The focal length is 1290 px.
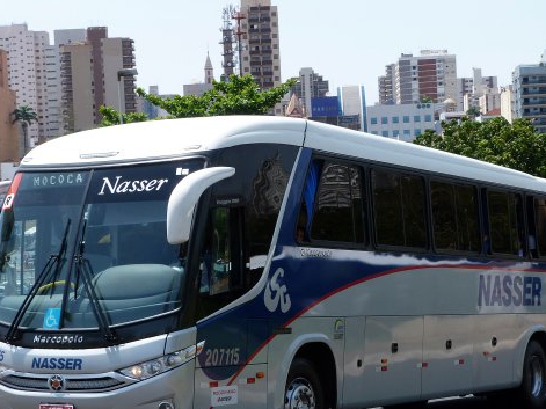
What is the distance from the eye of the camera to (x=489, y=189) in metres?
18.1

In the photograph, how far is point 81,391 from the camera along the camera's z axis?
11.3 m

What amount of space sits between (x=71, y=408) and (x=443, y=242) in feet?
21.8

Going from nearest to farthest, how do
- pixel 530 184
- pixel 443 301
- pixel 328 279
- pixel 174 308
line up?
1. pixel 174 308
2. pixel 328 279
3. pixel 443 301
4. pixel 530 184

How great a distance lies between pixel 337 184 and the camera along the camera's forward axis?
13931 mm

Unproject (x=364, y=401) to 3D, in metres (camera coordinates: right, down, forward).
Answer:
(1.00, 2.16, 14.15)

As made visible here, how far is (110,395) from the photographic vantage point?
36.6ft

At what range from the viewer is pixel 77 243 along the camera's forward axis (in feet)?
38.6

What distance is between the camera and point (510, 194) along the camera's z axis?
61.9ft

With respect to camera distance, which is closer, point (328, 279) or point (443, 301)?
point (328, 279)

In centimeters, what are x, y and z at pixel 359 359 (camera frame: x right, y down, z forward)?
(95, 170, 1409)

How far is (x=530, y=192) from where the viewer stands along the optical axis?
64.6 ft

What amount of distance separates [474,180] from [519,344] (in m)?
2.76

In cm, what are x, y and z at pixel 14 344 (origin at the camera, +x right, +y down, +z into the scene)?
(-235, 127, 1169)

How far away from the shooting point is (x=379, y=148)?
593 inches

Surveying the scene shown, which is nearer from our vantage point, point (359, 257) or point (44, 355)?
point (44, 355)

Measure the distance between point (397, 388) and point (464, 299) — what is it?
8.01ft

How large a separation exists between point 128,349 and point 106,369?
0.26 metres

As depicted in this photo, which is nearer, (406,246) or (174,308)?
(174,308)

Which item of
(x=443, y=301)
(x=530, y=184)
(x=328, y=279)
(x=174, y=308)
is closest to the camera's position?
(x=174, y=308)

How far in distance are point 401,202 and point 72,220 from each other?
4825 mm

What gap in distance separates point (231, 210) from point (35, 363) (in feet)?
7.47

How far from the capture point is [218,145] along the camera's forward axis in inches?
475
